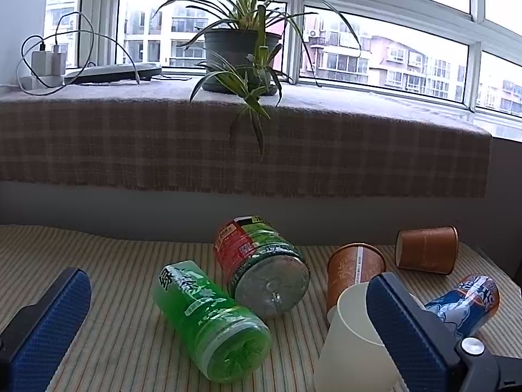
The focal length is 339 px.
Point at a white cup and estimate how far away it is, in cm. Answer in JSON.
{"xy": [350, 357], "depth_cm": 19.7}
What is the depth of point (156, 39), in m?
1.16
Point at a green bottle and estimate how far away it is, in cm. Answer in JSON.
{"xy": [212, 319], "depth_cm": 24.6}
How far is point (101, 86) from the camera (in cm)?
60.2
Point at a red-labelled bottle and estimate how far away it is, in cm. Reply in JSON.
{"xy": [259, 264], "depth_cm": 30.4}
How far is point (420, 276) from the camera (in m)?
0.41
